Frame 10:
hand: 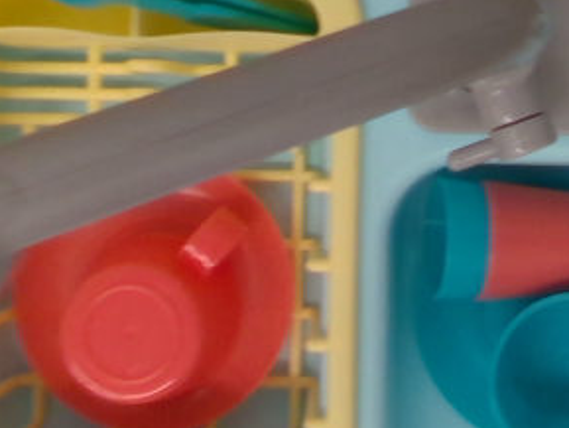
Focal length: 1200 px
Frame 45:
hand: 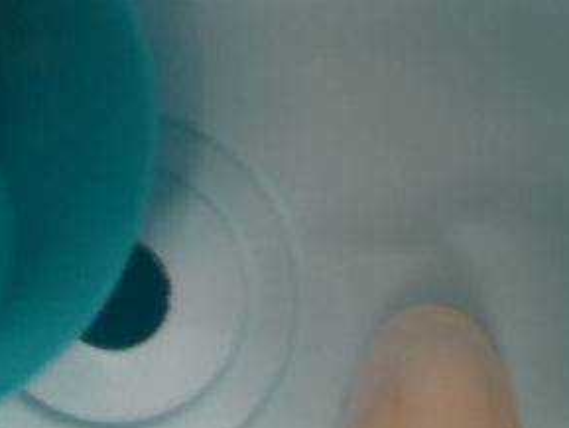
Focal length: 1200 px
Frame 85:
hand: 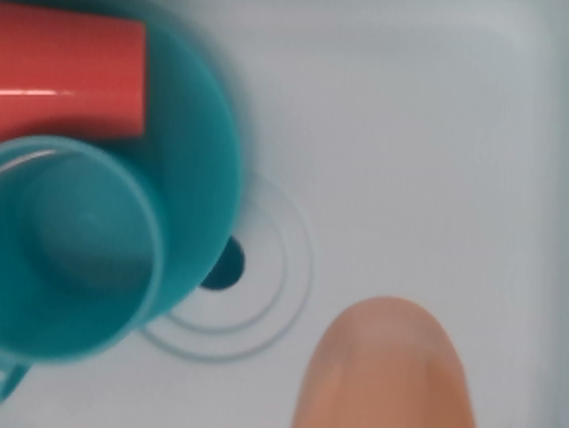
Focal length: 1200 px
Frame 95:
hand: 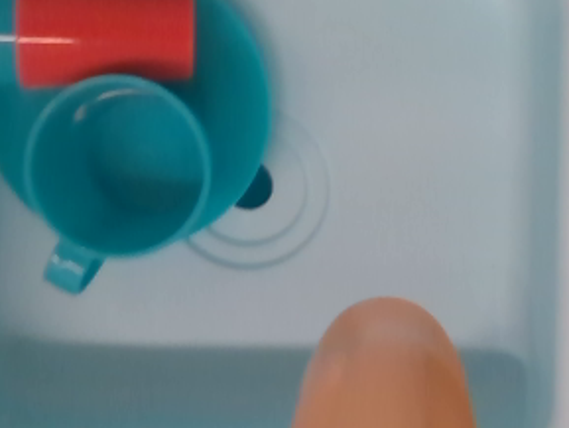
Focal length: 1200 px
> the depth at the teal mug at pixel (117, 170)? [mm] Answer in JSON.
{"estimate_mm": 426}
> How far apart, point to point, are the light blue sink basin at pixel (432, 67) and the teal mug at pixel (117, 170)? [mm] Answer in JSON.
{"estimate_mm": 116}
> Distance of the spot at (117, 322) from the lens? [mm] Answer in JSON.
{"estimate_mm": 439}
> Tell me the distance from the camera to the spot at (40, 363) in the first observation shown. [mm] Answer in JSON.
{"estimate_mm": 425}
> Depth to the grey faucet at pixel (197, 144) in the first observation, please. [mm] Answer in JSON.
{"estimate_mm": 204}
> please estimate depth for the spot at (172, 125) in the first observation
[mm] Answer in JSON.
{"estimate_mm": 202}
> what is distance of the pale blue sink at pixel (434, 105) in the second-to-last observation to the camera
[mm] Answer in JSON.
{"estimate_mm": 341}
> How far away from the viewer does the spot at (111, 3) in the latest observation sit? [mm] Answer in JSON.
{"estimate_mm": 383}
